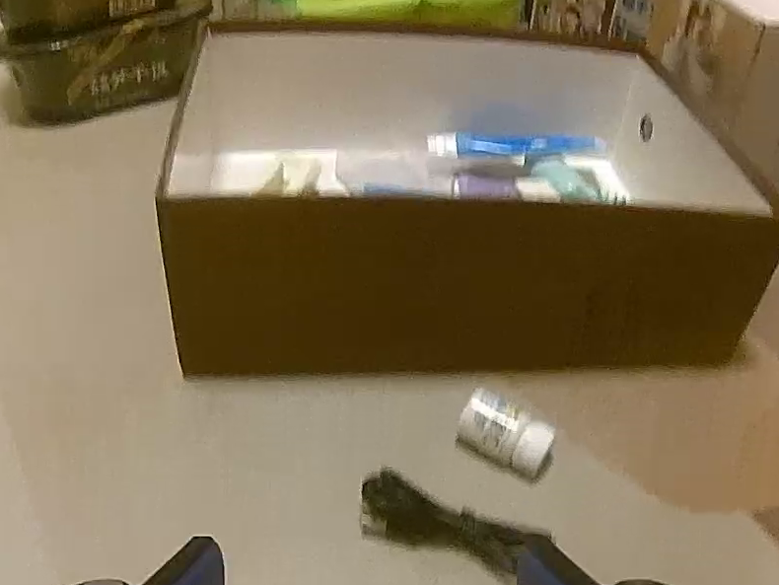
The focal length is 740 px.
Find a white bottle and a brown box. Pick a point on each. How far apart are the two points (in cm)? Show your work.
White bottle: pixel (504, 430), depth: about 36.0 cm
Brown box: pixel (469, 278), depth: about 36.2 cm
Offset across the image: about 7.7 cm
Depth offset = 36.2 - 36.0 = 0.2 cm
Straight-line distance = sqrt(offset across the image^2 + depth offset^2) = sqrt(7.7^2 + 0.2^2) = 7.7 cm
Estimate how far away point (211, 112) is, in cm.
51.2
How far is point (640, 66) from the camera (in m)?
0.514
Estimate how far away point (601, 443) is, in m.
0.386
